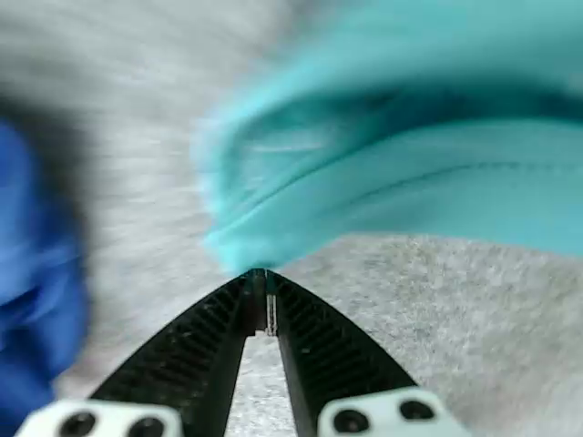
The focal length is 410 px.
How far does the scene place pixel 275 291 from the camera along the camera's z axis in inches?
4.78

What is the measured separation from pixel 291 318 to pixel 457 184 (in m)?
0.066

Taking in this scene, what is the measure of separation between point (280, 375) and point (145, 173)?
0.119 meters

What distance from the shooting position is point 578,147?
122 millimetres

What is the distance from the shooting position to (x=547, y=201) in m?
0.133

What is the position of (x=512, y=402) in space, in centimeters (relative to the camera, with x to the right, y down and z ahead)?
(12.9, 10.5, 23.0)

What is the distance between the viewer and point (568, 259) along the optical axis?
15.9cm

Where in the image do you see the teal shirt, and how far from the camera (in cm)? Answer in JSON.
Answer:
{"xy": [410, 182], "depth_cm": 12.5}

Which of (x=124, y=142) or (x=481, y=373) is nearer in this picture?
(x=124, y=142)

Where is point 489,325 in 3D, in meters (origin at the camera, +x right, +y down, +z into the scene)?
(0.092, 0.049, 0.182)

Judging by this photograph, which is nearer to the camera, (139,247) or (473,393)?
(139,247)

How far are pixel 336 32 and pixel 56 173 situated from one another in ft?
0.267

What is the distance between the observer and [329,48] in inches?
3.86

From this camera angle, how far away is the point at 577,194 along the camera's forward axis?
13.2 centimetres

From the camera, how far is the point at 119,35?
0.090 m

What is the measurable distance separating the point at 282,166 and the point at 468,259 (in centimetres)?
8.4

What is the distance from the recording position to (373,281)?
0.511 ft

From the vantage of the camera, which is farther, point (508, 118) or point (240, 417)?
point (240, 417)
